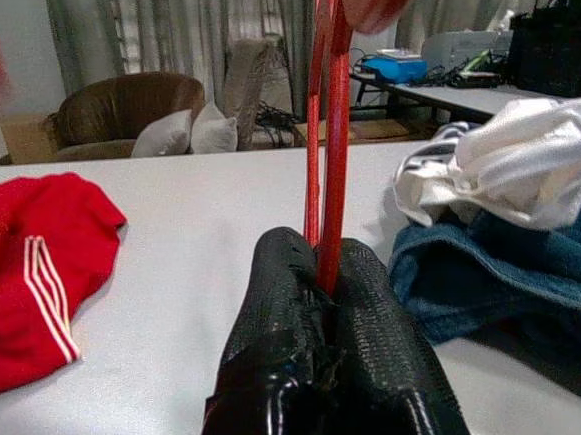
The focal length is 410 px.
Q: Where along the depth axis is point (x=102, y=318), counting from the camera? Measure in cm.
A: ~30.2cm
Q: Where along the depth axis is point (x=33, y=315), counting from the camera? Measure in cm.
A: ~27.7cm
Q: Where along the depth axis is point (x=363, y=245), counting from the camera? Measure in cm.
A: ~8.6cm
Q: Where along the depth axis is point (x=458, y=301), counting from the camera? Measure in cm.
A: ~27.4cm
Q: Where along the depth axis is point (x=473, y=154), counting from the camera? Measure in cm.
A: ~28.3cm
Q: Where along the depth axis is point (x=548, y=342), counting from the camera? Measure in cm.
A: ~26.3cm
